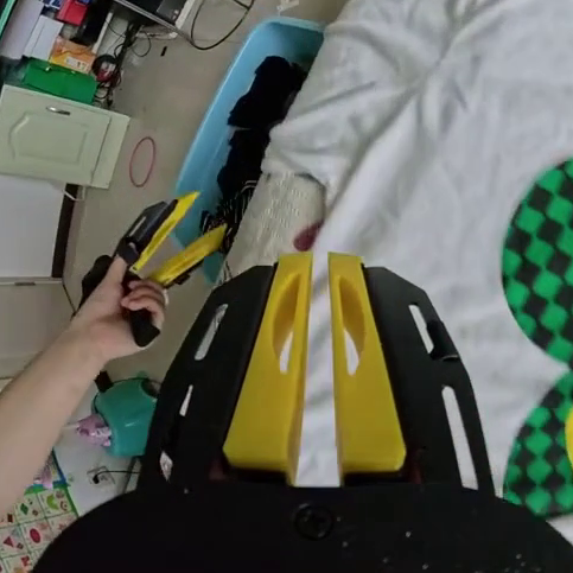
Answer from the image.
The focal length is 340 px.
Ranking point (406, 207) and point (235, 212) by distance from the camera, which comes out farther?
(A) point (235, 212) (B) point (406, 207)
(A) point (235, 212)
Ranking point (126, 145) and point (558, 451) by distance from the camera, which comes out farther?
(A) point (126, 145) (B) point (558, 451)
(A) point (126, 145)
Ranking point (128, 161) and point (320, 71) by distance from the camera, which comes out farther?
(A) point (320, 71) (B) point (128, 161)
(B) point (128, 161)
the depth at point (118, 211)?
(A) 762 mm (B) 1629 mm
(B) 1629 mm
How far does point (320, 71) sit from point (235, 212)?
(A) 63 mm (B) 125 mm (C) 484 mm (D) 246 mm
(C) 484 mm
